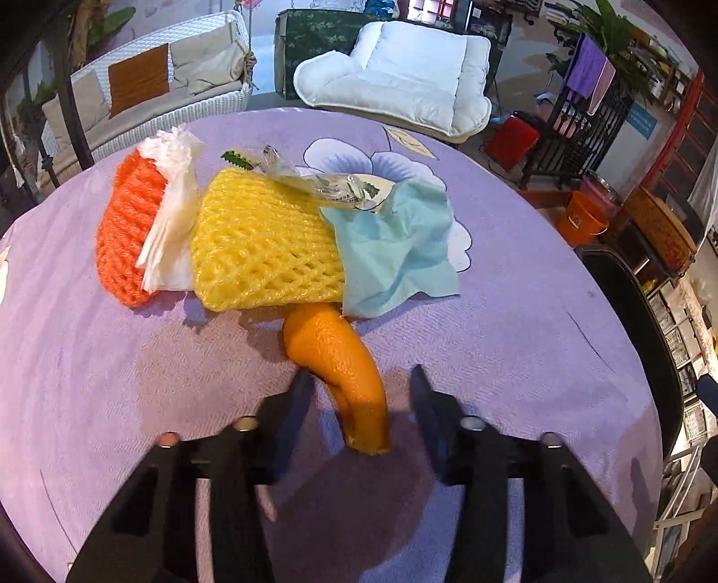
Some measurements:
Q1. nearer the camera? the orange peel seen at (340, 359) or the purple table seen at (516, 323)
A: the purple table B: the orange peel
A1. B

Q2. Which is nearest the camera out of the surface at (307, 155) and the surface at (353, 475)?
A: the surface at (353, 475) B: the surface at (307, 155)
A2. A

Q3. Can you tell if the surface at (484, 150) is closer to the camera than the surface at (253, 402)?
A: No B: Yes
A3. A

